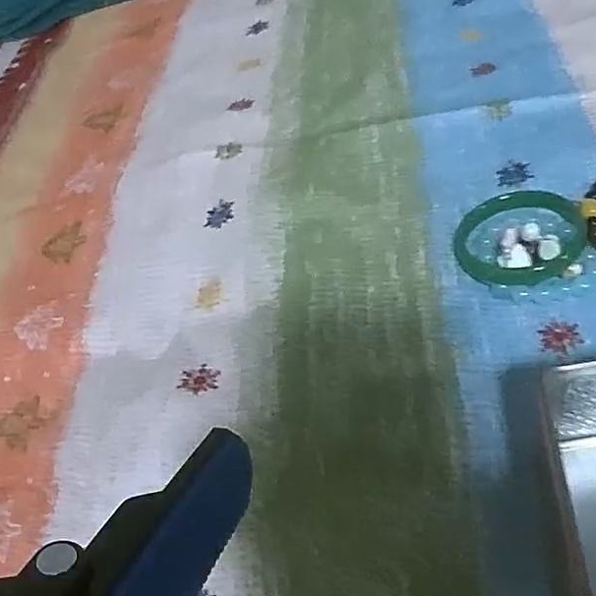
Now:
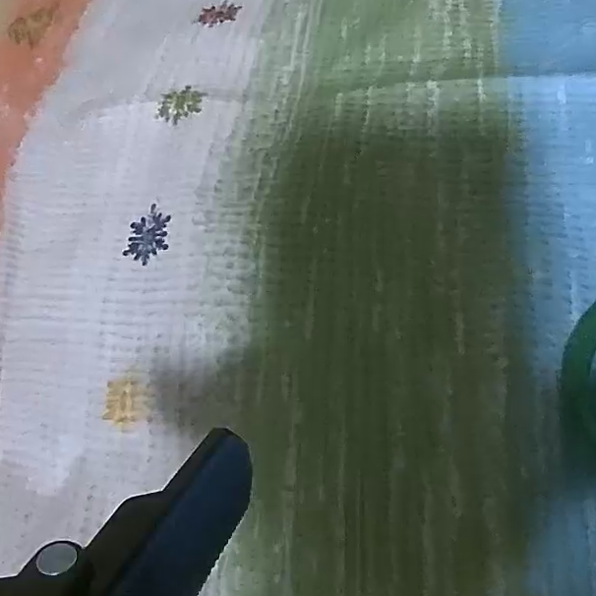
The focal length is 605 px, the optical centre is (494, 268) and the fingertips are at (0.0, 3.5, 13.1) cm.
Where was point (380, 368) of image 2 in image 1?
[357, 252]
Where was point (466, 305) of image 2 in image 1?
[400, 223]
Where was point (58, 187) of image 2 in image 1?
[149, 200]
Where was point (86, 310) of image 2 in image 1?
[178, 256]
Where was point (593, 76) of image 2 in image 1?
[461, 110]
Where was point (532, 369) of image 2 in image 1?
[437, 243]
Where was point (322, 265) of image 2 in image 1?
[323, 213]
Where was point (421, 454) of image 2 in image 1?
[382, 285]
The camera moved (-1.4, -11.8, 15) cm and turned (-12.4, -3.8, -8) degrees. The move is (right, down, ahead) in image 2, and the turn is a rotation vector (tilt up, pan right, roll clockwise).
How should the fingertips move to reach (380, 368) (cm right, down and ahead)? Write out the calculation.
Same point in image 1: (357, 252)
Lens distortion: small
Without the rotation = (357, 252) rotated by (12.4, 3.8, 8) degrees = (408, 103)
Disparity in y = 103 - 368 = -265 px
Pixels from centre = 103 - 268 = -165 px
Depth = (focal length × move down - pixels from centre × move ahead) / disparity = (605 × (-11.8) - (-165) × 15) / (-265) = (-7139 - (-2475)) / (-265) = -4664 / (-265) = 17.6 cm
Right of the camera = (x - centre x) × depth / focal length = (380 - 494) × 17.6 / 605 = -3.3 cm
Down from the camera = (y - centre y) × depth / focal length = (368 - 268) × 17.6 / 605 = 2.9 cm
Offset = (right, down, depth) - fingertips = (-3.3, 2.9, 17.6) - (0.0, 3.5, 13.1) = (-3.3, -0.6, 4.5) cm
Between the fingers? no
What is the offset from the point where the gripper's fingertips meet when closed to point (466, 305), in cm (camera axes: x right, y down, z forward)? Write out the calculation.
Same point in image 1: (400, 223)
Lens distortion: small
Without the rotation = (400, 223) rotated by (12.4, 3.8, 8) degrees = (454, 78)
Disparity in y = 78 - 305 = -227 px
Pixels from centre = 78 - 268 = -190 px
Depth = (focal length × move down - pixels from centre × move ahead) / disparity = (605 × (-11.8) - (-190) × 15) / (-227) = (-7139 - (-2850)) / (-227) = -4289 / (-227) = 18.9 cm
Right of the camera = (x - centre x) × depth / focal length = (466 - 494) × 18.9 / 605 = -0.9 cm
Down from the camera = (y - centre y) × depth / focal length = (305 - 268) × 18.9 / 605 = 1.2 cm
Offset = (right, down, depth) - fingertips = (-0.9, 1.2, 18.9) - (0.0, 3.5, 13.1) = (-0.9, -2.3, 5.8) cm
Between the fingers? no
